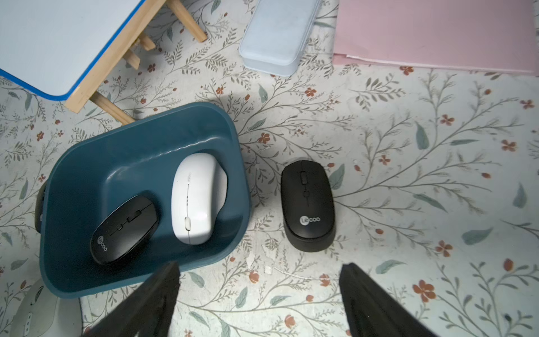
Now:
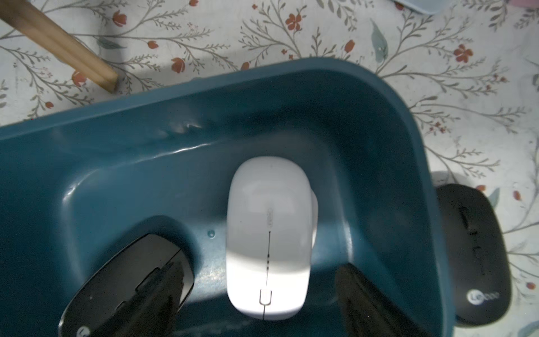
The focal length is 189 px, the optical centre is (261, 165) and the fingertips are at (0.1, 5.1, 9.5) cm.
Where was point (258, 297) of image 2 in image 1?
[184, 224]
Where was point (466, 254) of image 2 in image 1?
[300, 195]
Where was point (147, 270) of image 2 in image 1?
[134, 210]
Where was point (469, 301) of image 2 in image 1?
[301, 223]
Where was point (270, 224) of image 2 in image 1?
[189, 180]
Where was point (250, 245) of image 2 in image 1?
[179, 192]
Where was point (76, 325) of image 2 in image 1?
[98, 235]
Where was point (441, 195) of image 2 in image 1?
[292, 166]
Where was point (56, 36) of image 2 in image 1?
[115, 110]
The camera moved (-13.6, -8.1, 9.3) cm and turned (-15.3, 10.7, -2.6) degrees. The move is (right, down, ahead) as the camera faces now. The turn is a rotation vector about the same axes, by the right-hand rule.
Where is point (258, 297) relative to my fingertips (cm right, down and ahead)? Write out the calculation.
Same point in image 1: (184, 224)
Lens distortion: small
Corrected for the turn = (184, 224) rotated by (15.3, -10.7, 2.6) degrees = (142, 170)
Disparity in y = 170 - 297 = -127 px
Pixels from centre = 170 - 165 = 5 px
Depth = (focal length * move down - pixels from centre * move ahead) / disparity = (189 * (-8.1) - 5 * 9.3) / (-127) = (-1530.9 - 46.5) / (-127) = -1577.4 / (-127) = 12.4 cm
Right of the camera ~ -0.1 cm
Down from the camera ~ 8.1 cm
Offset = (right, down, depth) - fingertips = (-0.1, 8.1, 12.4) - (0.1, 5.1, 9.5) = (-0.2, 3.0, 2.9) cm
Between the fingers? no
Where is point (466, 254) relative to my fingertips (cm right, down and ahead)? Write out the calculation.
Same point in image 1: (300, 195)
Lens distortion: small
Corrected for the turn = (300, 195) rotated by (15.3, -10.7, 2.6) degrees = (264, 145)
Disparity in x = 264 - 466 = -202 px
Pixels from centre = 264 - 261 = 3 px
Depth = (focal length * move right - pixels from centre * move ahead) / disparity = (189 * (-13.6) - 3 * 9.3) / (-202) = (-2570.4 - 27.9) / (-202) = -2598.3 / (-202) = 12.9 cm
Right of the camera ~ 14.1 cm
Down from the camera ~ 5.7 cm
Offset = (right, down, depth) - fingertips = (14.1, 5.7, 12.9) - (0.1, 5.1, 9.5) = (14.0, 0.6, 3.4) cm
Between the fingers? no
